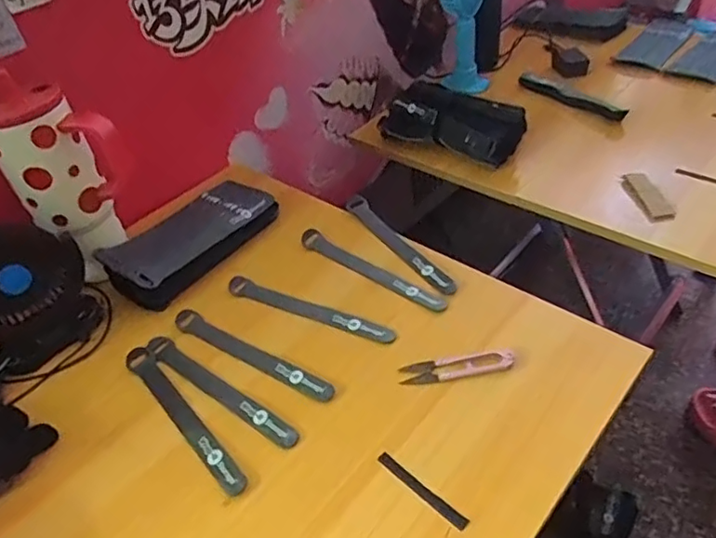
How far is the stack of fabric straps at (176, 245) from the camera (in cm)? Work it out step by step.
Opposite edges: (115, 288), (276, 200)
Real size ≈ 21.3 cm
Size in pixels = √((276 - 115)² + (288 - 200)²) = 183 px
Focal length ≈ 570 px
Distance = focal length · real size / size in pixels = 570 · 21.3 / 183 = 66.3 cm
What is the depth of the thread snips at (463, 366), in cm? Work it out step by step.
Opposite edges: (401, 380), (514, 362)
Real size ≈ 10.3 cm
Size in pixels = √((514 - 401)² + (380 - 362)²) = 114 px
Distance = focal length · real size / size in pixels = 570 · 10.3 / 114 = 51.5 cm
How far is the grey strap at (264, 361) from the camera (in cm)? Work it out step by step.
Opposite edges: (177, 315), (332, 398)
Real size ≈ 17.0 cm
Size in pixels = √((332 - 177)² + (398 - 315)²) = 176 px
Distance = focal length · real size / size in pixels = 570 · 17.0 / 176 = 55.1 cm
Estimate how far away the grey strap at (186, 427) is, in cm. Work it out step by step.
Opposite edges: (132, 351), (243, 492)
Real size ≈ 16.0 cm
Size in pixels = √((243 - 132)² + (492 - 351)²) = 179 px
Distance = focal length · real size / size in pixels = 570 · 16.0 / 179 = 50.9 cm
